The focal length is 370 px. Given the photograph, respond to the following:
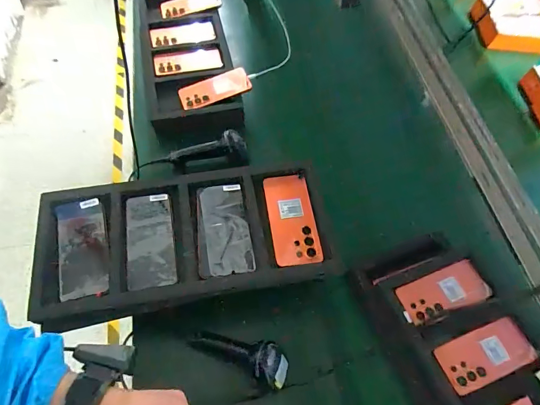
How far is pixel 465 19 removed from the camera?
1221 millimetres

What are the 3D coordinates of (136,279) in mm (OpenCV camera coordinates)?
(-213, 122, 568)

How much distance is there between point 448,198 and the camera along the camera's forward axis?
0.861m

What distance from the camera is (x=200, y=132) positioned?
0.858 metres

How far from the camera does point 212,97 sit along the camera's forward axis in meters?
0.883

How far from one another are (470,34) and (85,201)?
1.227m

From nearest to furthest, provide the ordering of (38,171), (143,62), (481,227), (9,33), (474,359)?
1. (474,359)
2. (481,227)
3. (143,62)
4. (38,171)
5. (9,33)

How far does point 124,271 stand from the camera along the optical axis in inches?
22.75

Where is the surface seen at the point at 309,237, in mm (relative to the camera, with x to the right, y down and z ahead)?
(65, 58, 621)

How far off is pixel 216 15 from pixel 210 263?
0.801 m

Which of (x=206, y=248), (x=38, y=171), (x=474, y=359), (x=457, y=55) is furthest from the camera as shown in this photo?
(x=38, y=171)

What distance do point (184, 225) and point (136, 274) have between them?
4.34 inches

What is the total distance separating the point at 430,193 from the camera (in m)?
0.881

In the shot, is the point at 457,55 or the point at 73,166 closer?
the point at 457,55

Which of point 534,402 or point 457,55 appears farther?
point 457,55

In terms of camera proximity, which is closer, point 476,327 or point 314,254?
point 314,254

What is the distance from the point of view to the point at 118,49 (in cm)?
208.1

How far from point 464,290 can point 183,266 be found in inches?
20.46

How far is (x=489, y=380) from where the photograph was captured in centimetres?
64.4

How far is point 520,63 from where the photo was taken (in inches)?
46.80

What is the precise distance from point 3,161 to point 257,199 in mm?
1553

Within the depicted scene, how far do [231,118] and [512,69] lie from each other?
3.075 ft

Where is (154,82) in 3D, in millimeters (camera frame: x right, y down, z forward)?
(-292, -303, 909)
